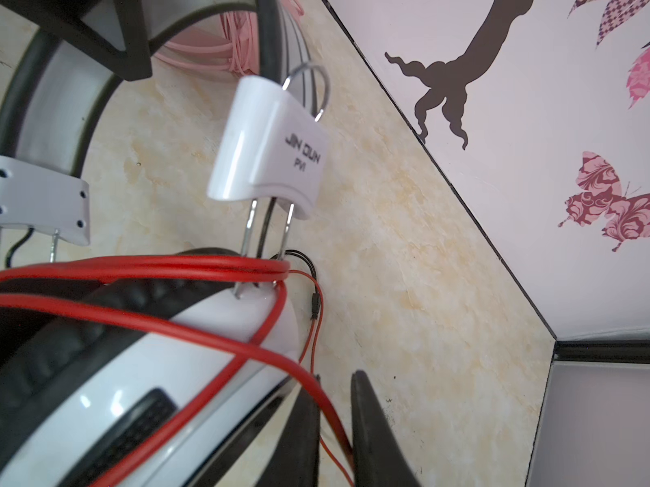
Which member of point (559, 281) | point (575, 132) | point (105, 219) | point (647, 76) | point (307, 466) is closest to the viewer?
point (307, 466)

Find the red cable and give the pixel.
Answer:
(192, 333)

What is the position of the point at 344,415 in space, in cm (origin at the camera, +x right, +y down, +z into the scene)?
(2.4, 19.2, 33.6)

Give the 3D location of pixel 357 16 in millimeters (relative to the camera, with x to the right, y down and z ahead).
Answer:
(70, -457, 564)

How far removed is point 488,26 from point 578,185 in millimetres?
309

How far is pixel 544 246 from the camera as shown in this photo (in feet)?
1.838

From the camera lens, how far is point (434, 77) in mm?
532

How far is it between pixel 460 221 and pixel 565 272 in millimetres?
248

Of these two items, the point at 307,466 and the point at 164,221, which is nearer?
the point at 307,466

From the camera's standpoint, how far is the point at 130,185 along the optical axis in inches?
11.79

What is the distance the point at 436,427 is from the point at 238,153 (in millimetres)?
450

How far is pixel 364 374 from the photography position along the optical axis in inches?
3.60

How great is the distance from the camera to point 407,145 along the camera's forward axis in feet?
1.786

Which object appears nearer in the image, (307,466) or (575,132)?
(307,466)

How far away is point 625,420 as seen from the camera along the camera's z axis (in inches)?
18.48

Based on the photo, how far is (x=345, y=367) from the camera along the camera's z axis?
354mm

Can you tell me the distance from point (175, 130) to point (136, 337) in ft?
1.114

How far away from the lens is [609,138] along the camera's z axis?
0.417 meters
